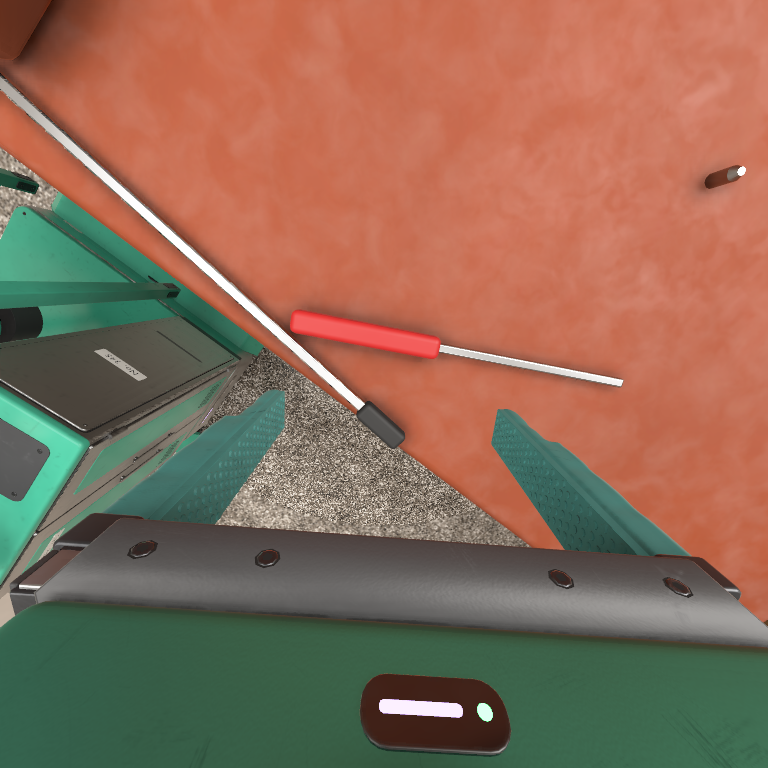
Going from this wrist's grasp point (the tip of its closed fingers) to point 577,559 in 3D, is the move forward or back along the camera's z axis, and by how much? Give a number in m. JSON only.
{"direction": "back", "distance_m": 0.134}

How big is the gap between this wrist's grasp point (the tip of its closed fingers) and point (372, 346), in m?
0.202

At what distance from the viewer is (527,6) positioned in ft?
1.079

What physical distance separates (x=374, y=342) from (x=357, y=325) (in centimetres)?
2.8

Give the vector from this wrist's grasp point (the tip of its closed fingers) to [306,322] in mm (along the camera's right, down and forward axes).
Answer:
(-93, -92, 181)

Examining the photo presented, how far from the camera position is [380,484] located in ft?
4.386

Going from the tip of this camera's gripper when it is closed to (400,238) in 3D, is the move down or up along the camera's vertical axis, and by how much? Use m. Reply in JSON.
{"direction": "up", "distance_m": 0.188}

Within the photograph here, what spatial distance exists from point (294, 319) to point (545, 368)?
310mm

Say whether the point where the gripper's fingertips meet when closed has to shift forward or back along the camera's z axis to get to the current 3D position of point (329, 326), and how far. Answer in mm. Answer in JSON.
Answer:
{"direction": "forward", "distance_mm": 182}

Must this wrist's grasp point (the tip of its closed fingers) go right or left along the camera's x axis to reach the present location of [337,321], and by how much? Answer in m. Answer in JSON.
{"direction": "left", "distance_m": 0.058}

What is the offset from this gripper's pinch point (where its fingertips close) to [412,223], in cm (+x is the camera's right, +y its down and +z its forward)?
(2.8, -20.3, 17.5)

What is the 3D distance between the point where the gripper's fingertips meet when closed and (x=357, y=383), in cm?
23.0

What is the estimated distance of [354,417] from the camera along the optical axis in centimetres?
125.9

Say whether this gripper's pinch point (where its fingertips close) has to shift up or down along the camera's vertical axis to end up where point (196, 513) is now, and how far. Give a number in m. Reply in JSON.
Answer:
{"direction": "down", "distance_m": 0.020}

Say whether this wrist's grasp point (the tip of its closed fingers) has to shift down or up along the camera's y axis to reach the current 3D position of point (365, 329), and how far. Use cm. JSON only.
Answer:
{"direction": "up", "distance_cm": 8.4}

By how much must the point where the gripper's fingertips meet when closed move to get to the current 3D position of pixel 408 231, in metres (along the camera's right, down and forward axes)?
(0.024, -0.195, 0.177)

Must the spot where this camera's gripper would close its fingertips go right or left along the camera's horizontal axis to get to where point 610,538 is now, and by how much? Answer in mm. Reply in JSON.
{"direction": "right", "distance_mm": 66}

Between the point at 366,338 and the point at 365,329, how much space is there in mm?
10

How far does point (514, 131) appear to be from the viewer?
358mm

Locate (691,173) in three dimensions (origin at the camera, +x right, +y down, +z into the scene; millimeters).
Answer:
(337, -231, 369)
